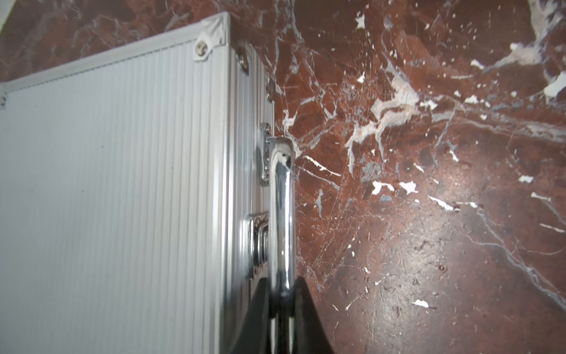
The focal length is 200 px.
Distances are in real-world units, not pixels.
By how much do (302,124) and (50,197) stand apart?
0.173 meters

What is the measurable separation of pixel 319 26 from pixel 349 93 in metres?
0.067

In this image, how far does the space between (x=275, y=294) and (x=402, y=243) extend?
13.1 cm

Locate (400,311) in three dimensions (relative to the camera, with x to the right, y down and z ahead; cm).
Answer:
(9.2, 9.8, 15.4)

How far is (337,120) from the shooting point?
0.569ft

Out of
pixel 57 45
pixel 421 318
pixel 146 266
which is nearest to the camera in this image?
pixel 146 266

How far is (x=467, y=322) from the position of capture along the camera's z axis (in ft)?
0.481

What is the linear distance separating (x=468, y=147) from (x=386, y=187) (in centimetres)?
6.9

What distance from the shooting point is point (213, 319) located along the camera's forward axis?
78 millimetres

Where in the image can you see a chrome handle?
(282, 215)

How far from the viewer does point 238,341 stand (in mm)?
61

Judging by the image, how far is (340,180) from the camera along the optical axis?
16.8 centimetres

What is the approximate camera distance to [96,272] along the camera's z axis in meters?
0.099

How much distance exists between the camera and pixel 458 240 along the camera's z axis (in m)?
0.152

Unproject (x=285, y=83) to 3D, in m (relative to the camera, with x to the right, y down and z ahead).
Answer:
(0.004, -0.079, 0.183)

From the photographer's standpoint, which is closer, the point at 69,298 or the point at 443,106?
the point at 69,298

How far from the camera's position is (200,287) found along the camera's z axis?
80 millimetres
